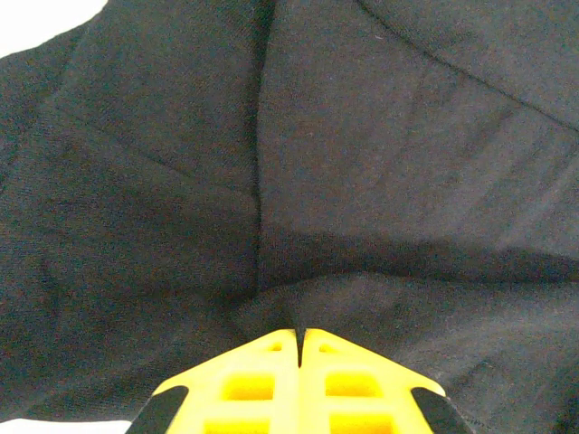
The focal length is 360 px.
The gripper-frame move from the fingertips to the black fabric near <230, 172> is 0.9 inches to the left, 1.4 inches up and 1.5 inches forward.
